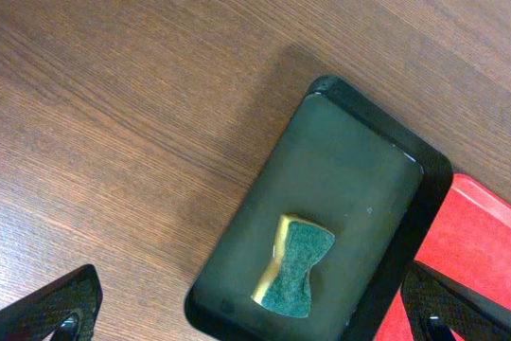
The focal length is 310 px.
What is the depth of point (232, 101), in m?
0.318
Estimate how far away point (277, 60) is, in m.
0.330
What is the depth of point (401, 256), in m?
0.327
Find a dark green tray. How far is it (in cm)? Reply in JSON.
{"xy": [354, 175], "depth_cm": 34.4}
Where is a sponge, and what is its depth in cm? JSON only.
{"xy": [304, 242], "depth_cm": 30.0}
